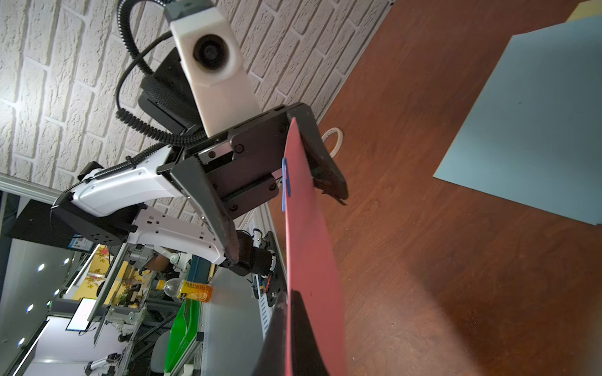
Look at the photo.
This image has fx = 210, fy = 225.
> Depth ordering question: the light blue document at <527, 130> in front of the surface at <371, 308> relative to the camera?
yes
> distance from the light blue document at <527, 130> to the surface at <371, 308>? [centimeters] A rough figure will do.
about 29 centimeters
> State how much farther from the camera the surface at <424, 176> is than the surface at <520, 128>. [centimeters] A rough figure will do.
about 8 centimeters
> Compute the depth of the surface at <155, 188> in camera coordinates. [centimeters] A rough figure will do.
about 30 centimeters
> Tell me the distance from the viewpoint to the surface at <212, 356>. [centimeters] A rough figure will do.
about 67 centimeters
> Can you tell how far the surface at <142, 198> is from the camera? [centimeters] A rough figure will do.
about 32 centimeters
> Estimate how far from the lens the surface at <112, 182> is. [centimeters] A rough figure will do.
about 31 centimeters
